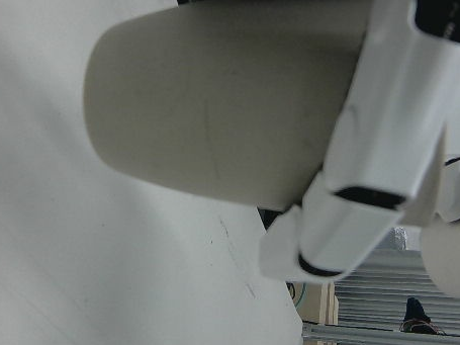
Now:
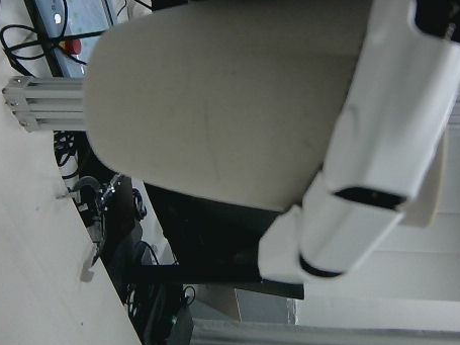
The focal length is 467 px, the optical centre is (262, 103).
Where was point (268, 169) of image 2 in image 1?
moved
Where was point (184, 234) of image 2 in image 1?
hidden
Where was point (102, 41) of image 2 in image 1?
on the gripper
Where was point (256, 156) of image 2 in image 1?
moved
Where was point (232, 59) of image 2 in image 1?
moved
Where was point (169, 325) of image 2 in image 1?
hidden
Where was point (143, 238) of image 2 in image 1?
hidden
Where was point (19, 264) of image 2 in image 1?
hidden
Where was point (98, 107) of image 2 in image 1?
moved
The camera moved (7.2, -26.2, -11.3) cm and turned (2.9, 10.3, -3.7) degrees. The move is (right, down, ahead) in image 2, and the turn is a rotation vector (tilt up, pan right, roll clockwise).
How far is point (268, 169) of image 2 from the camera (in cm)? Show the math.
In image 1: it moved, so can't triangulate
Depth by eye ≈ 11.1 cm
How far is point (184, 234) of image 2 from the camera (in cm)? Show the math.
In image 1: hidden, so can't triangulate
Depth by eye ≈ 107.0 cm
